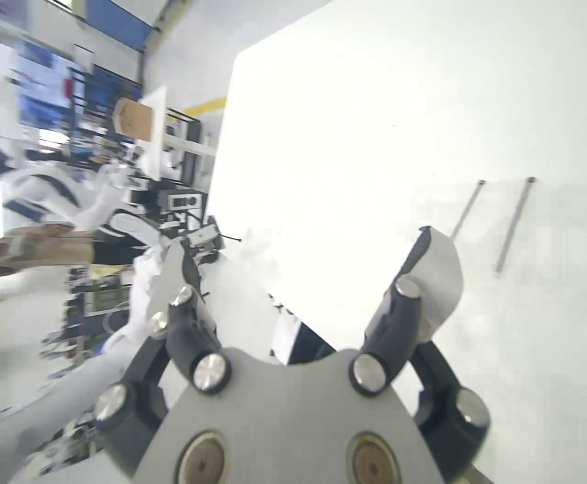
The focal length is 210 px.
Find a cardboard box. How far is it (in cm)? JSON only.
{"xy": [133, 118], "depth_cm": 136.3}
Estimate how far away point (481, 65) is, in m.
0.23
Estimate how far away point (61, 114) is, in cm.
290.1
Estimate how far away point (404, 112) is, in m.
0.29
